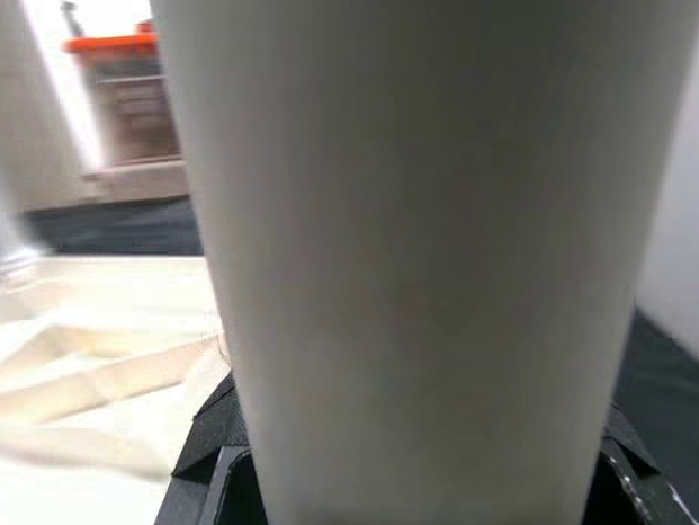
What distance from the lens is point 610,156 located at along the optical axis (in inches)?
1.50

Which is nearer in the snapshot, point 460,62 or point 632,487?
point 460,62

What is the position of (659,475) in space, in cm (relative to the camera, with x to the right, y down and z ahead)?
(4.2, 2.9, 6.2)

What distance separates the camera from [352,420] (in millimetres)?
49

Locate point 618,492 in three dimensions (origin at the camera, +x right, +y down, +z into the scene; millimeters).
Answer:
(36, 31, 61)

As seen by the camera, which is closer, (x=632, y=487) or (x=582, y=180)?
(x=582, y=180)

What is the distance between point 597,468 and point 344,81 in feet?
0.203

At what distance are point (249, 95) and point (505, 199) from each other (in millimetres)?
23

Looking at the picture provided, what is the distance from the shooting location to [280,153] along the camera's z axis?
3.8 cm

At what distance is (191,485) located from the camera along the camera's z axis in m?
0.061

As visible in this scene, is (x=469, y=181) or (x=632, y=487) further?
(x=632, y=487)

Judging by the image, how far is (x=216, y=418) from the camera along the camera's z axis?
0.069m

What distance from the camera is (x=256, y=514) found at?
6.3 cm

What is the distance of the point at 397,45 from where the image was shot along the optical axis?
33 millimetres

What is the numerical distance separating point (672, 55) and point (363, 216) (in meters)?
0.029

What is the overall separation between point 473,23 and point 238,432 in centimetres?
5.9

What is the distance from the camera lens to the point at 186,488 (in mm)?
60

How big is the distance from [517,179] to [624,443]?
49mm

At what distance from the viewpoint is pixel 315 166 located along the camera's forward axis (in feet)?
0.124

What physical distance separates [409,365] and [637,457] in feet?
0.139

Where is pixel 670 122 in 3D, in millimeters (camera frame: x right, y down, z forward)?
(29, -13, 40)
